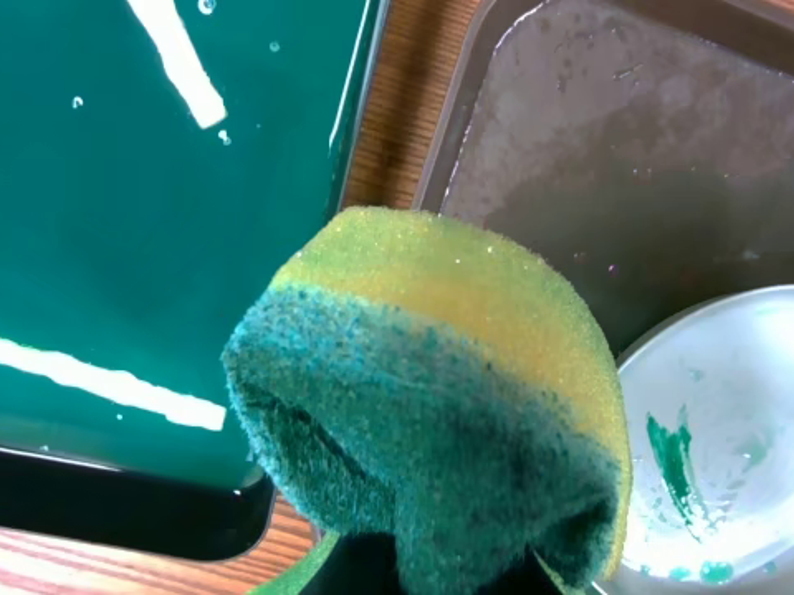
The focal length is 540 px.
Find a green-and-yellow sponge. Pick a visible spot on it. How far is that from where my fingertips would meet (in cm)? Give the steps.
Where the fingertips would meet: pixel (431, 488), depth ≈ 9.5 cm
Green-and-yellow sponge: pixel (419, 361), depth ≈ 6.9 cm
Forward = object depth - fingertip depth = 6.9 - 9.5 = -2.6 cm
Right of the fingertips ≈ -0.1 cm
Down from the fingertips ≈ -2.6 cm
Straight-line distance = √(forward² + right² + down²) = √((-2.6)² + (-0.1)² + (-2.6)²) = 3.7 cm
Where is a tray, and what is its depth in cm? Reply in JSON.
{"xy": [708, 154], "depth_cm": 22.1}
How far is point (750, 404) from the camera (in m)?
0.255
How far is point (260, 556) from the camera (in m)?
0.268
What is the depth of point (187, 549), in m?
0.221
